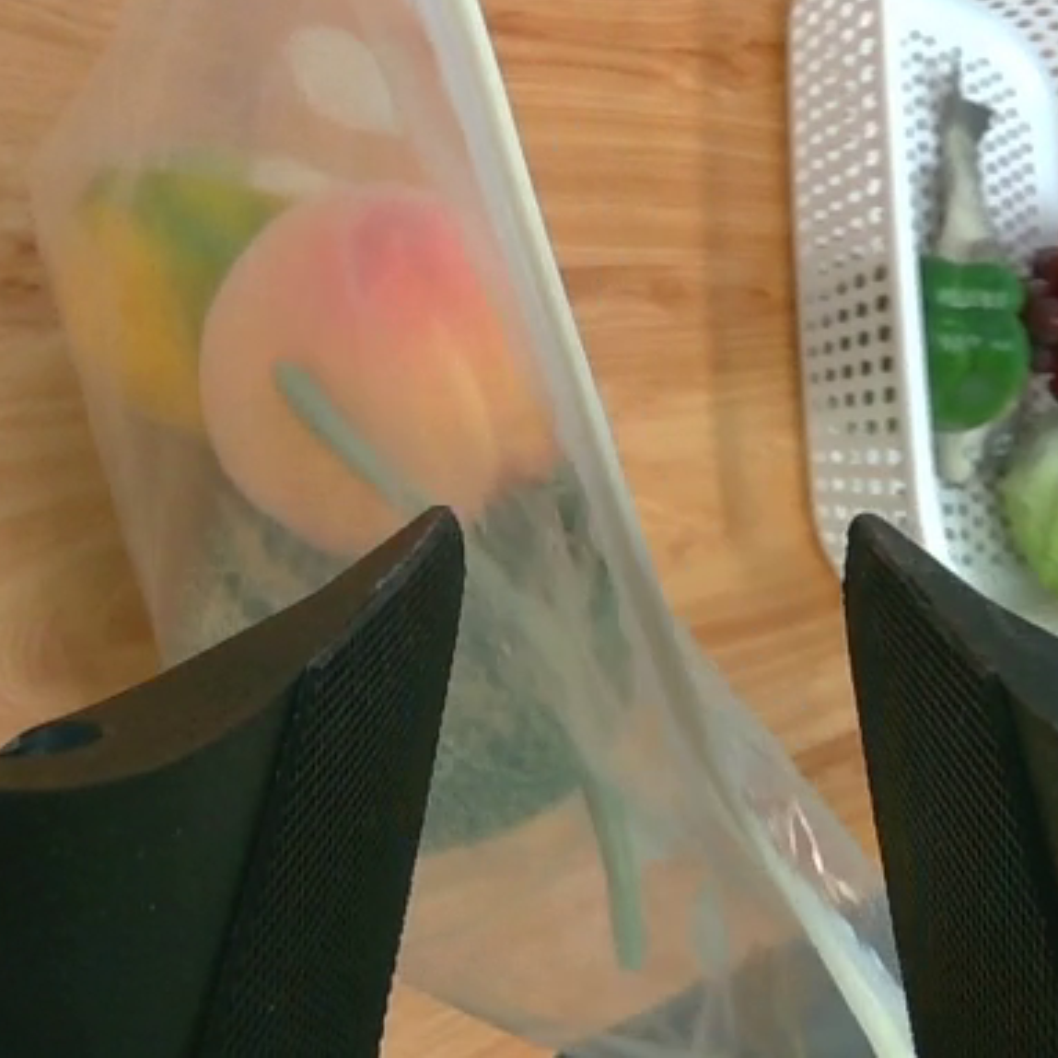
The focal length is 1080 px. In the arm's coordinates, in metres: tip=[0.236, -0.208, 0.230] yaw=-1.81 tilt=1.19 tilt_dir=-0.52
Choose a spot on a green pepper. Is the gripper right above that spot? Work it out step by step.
Green pepper: at (976, 341)
Spot straight below the gripper: (235, 607)
Gap right in the image: about 0.224 m
Gap up in the image: about 0.100 m
Image right, in the arm's axes = (cos(yaw), sin(yaw)) = (cos(-1.81), sin(-1.81)) = (-0.237, -0.972)
Image up, in the arm's axes = (-sin(yaw), cos(yaw)) = (0.972, -0.237)
Move = gap right * image right + gap up * image up = 0.224 * (-0.237, -0.972) + 0.100 * (0.972, -0.237) = (0.044, -0.241) m
New position = tip + move = (0.236, -0.208) + (0.044, -0.241) = (0.280, -0.449) m
Distance to move = sqrt(0.044^2 + (-0.241)^2) = 0.245 m
Lined up (within 0.02 m)? 0.245 >= 0.02, so no
